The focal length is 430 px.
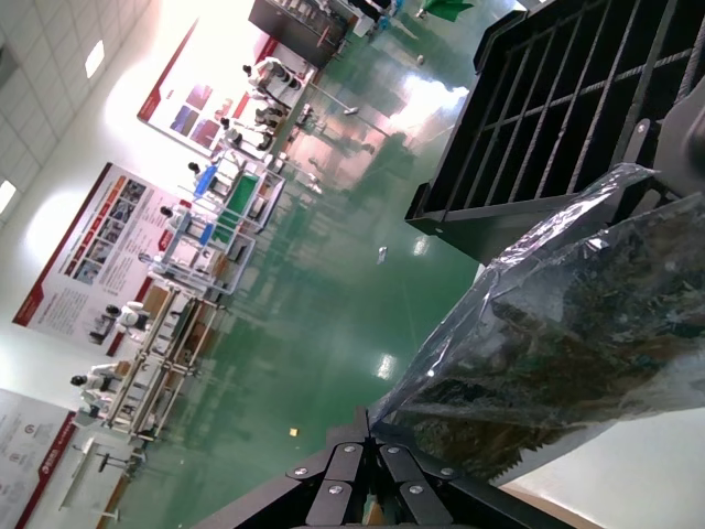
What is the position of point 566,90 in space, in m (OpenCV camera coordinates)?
(0.252, -0.199, 0.498)

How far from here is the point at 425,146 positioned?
3148mm

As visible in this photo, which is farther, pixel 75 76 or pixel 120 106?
pixel 120 106

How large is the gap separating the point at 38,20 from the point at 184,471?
522.3cm

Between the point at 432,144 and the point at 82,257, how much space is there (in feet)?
18.676

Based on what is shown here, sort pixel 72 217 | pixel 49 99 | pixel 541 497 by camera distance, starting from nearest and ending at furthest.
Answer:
pixel 541 497
pixel 49 99
pixel 72 217

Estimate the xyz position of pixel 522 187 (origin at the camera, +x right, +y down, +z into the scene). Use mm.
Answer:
(193, -83, 481)

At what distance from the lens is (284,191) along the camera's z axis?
6.608m

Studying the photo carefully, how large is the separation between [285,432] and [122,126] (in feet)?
19.042

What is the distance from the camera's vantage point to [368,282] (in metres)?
2.923

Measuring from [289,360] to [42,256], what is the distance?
16.142ft

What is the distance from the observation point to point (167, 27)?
685.3 centimetres

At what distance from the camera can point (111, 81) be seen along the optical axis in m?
6.587

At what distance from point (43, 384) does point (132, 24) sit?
555.5cm

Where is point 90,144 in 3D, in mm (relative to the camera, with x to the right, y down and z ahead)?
(-3905, -1774, 6466)

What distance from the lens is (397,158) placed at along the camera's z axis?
3.499 meters

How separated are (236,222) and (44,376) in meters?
3.538

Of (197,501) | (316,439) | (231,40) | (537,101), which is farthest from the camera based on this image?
(231,40)

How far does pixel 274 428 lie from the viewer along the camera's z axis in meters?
3.075

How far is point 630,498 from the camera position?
0.369 meters

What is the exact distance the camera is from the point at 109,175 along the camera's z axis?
256.69 inches

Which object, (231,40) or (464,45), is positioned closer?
(464,45)
